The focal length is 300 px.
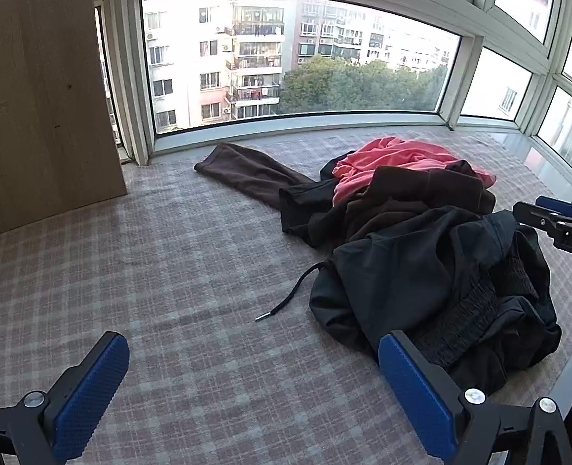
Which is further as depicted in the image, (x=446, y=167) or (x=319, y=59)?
(x=319, y=59)

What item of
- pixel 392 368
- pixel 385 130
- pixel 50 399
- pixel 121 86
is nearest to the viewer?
pixel 50 399

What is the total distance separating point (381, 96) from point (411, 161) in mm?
433

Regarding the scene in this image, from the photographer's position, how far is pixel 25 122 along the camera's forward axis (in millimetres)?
307

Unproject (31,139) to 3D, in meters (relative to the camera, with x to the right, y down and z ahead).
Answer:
(-0.383, -0.150, 0.327)

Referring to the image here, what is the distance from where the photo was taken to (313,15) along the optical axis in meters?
0.52

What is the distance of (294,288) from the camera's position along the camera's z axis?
1.261ft

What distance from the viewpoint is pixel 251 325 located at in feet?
1.13

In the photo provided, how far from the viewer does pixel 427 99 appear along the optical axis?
2.691ft

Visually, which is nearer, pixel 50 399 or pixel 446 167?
pixel 50 399

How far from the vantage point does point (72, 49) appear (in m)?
0.29

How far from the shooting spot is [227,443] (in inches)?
9.73

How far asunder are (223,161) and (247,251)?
0.704ft

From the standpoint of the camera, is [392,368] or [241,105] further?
[241,105]

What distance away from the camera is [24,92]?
0.922ft

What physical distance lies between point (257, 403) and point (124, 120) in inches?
19.87

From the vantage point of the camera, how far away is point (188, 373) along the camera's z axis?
11.51 inches

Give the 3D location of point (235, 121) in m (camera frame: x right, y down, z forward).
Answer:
(-0.107, -0.246, 0.632)

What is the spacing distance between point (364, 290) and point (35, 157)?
1.686 ft

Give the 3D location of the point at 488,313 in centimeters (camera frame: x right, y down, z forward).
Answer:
(23.2, 8.7, 28.0)

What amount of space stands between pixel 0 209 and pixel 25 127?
6.52 inches

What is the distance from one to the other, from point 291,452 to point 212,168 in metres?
0.46

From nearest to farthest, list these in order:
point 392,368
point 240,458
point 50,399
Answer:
point 50,399 → point 392,368 → point 240,458
